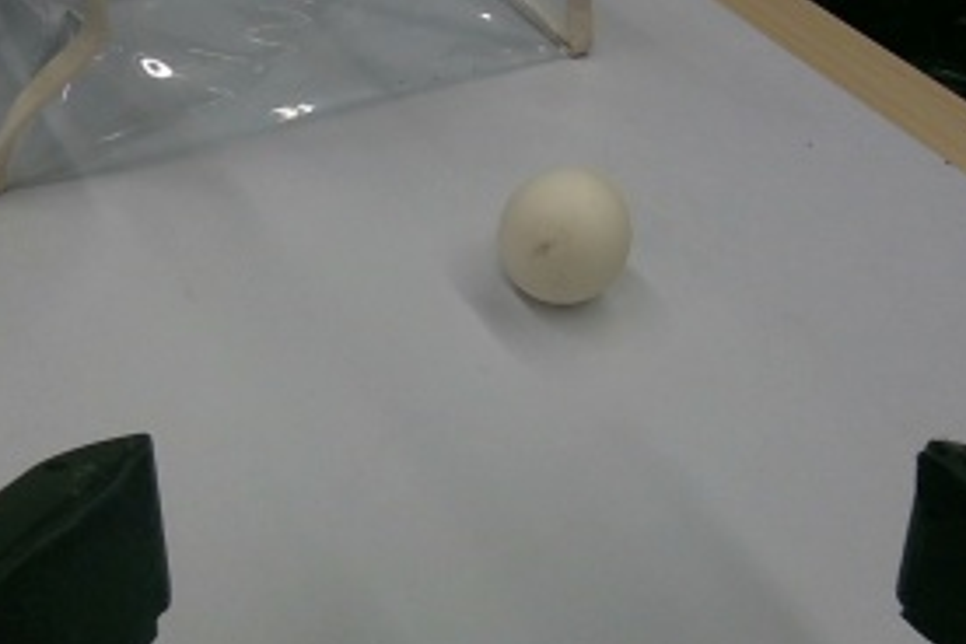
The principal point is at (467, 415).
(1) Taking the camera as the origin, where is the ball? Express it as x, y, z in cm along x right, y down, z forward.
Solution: [2.7, -4.9, 21.1]
